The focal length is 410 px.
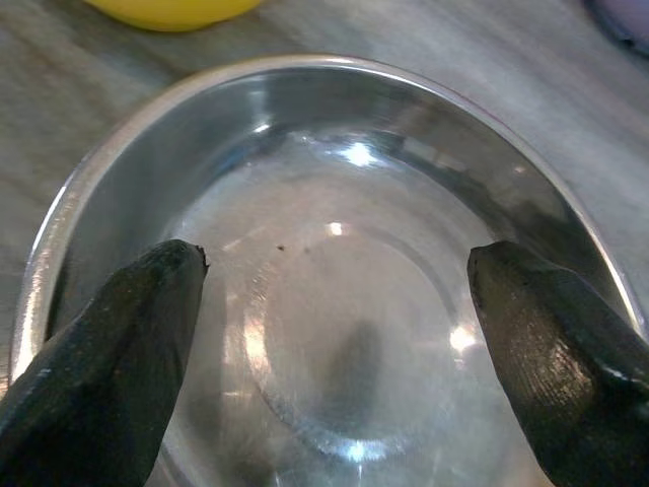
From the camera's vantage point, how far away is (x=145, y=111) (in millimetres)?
113

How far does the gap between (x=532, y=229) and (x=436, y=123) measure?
53 millimetres

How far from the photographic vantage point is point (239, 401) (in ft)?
0.38

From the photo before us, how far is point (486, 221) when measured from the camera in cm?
15.8

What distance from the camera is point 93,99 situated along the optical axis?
116 mm

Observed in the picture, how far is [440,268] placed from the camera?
5.91 inches

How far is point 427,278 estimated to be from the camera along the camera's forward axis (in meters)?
0.15

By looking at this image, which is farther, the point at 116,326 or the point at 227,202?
the point at 227,202

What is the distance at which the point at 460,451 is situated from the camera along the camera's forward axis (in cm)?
12.5

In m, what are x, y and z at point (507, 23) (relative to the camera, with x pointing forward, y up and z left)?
(0.199, 0.104, -0.090)

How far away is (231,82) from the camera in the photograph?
0.402ft

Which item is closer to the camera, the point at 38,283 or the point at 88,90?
the point at 38,283

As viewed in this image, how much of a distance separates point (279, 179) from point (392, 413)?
0.09 metres

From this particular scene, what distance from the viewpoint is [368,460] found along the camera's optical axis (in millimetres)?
121

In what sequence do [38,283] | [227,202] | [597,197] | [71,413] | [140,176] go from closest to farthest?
[71,413]
[38,283]
[140,176]
[227,202]
[597,197]

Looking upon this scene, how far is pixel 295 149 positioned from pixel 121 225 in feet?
0.21

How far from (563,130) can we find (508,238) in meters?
0.06

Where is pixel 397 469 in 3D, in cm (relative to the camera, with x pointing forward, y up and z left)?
(12.2, -6.9, -2.2)

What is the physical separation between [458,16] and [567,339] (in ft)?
0.58

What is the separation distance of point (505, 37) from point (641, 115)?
3.06 inches

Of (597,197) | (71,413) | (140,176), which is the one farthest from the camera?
(597,197)

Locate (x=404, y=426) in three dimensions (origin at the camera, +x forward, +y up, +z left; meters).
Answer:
(0.127, -0.058, -0.025)

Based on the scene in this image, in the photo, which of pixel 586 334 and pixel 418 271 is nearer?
pixel 586 334
